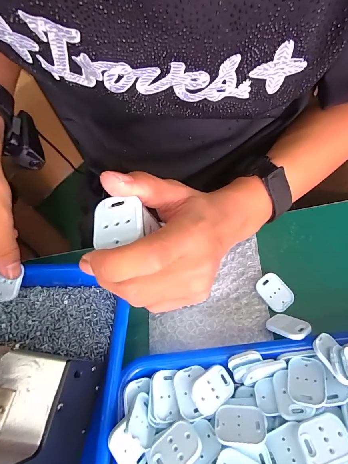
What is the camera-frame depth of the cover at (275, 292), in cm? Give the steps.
Edge pixels: (261, 277), (288, 307)
Real span across the view ~ 4.4 cm
Apparent span = sqrt((288 - 261)**2 + (307 - 277)**2) = 40 px
Focal length ~ 270 px
Distance = focal length * real span / apparent span = 270 * 4.4 / 40 = 29.7 cm
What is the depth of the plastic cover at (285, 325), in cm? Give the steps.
Edge pixels: (267, 320), (309, 334)
Real span across the view ~ 4.3 cm
Apparent span = sqrt((309 - 267)**2 + (334 - 320)**2) = 44 px
Distance = focal length * real span / apparent span = 270 * 4.3 / 44 = 26.4 cm
